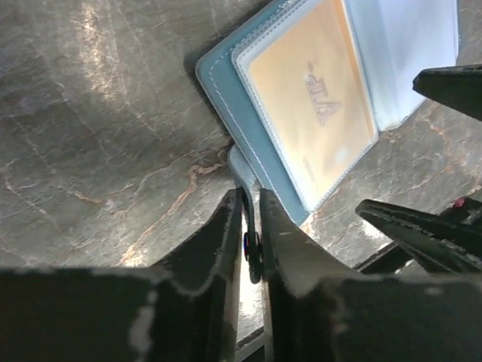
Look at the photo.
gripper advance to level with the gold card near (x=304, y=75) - 4.7 centimeters
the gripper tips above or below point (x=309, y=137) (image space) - below
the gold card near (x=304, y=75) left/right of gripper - right
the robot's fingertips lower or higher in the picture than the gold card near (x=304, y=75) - lower
